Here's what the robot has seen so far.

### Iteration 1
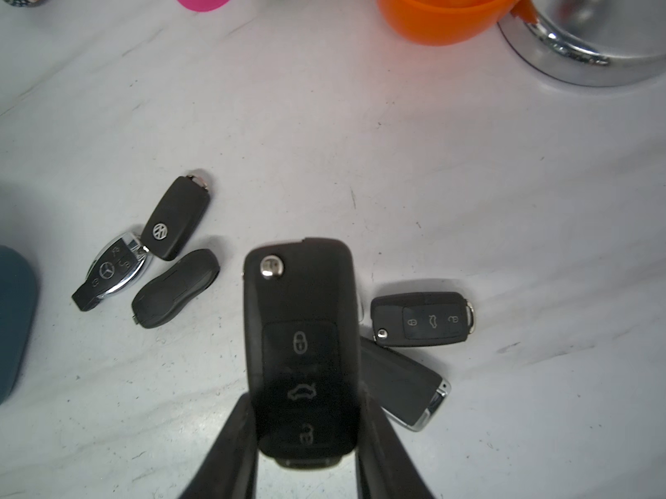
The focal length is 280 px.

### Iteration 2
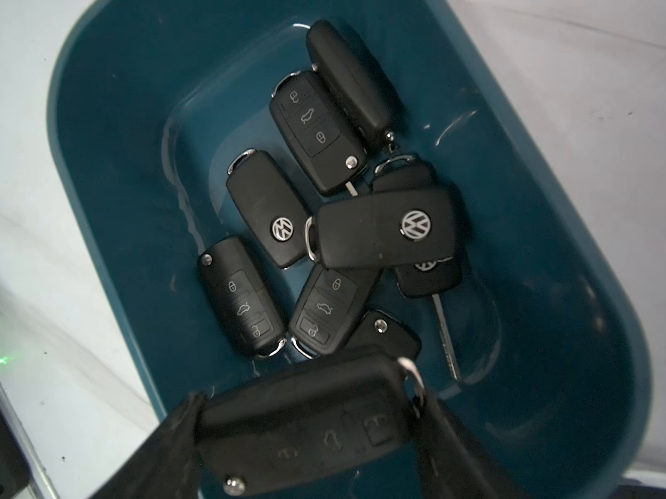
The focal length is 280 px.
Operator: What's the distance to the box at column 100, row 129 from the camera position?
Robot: 135mm, roughly.
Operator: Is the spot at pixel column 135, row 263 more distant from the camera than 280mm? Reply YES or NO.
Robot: NO.
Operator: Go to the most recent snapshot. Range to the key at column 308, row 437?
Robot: It's roughly 75mm from the lens.
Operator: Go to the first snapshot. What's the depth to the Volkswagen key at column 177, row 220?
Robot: Roughly 212mm.
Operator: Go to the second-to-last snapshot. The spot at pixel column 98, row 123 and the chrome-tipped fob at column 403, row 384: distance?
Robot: Looks like 333mm.
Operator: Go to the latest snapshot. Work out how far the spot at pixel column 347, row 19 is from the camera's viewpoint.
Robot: I'd estimate 151mm.
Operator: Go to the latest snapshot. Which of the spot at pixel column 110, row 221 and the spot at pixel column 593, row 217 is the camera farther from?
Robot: Probably the spot at pixel column 593, row 217.
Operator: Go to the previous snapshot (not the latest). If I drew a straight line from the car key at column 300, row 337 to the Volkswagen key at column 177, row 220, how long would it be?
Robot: approx 181mm
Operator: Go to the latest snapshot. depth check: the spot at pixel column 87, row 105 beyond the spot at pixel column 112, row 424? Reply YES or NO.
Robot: NO.
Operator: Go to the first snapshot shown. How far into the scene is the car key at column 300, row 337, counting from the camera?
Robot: Roughly 79mm from the viewpoint.
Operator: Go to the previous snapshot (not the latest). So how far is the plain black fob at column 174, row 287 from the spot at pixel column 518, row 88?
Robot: About 297mm.
